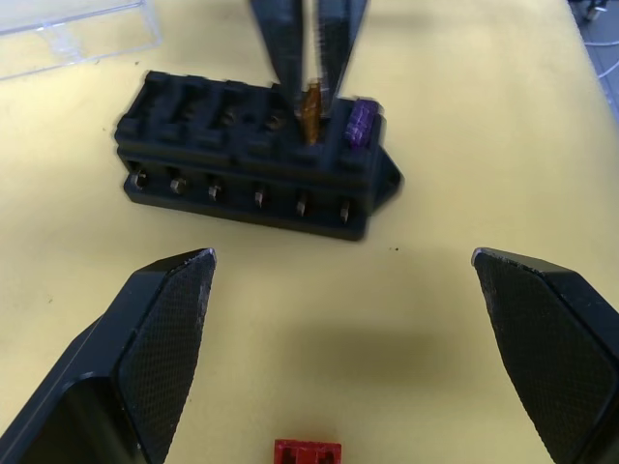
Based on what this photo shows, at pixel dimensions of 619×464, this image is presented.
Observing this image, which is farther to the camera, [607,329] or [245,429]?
[245,429]

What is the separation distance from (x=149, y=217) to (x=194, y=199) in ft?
0.08

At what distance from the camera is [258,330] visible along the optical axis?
0.405 ft

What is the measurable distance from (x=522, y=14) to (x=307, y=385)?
216 millimetres

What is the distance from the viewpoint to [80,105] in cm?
17.7

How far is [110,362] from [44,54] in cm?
20.3

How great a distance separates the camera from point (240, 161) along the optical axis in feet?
0.40

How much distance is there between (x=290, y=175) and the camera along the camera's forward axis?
4.84 inches

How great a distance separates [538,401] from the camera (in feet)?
0.24

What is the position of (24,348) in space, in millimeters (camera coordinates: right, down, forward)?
(-94, 38, 124)

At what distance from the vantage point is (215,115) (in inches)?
4.98

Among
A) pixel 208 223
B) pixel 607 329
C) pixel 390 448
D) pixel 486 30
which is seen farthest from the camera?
pixel 486 30

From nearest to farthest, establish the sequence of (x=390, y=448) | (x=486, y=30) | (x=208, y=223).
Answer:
(x=390, y=448)
(x=208, y=223)
(x=486, y=30)

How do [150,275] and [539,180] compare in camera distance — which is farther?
[539,180]

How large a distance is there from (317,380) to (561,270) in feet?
0.24

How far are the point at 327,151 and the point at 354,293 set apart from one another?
0.05 meters

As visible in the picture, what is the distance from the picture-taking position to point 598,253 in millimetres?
129

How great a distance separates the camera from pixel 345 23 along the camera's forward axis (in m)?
0.10

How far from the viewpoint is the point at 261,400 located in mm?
113

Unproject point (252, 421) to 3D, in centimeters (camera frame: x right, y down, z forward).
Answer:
(-1.7, 5.5, 11.0)

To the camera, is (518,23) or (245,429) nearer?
(245,429)

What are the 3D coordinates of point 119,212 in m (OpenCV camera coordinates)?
(-0.076, -0.008, 0.150)

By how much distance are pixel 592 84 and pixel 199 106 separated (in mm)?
175
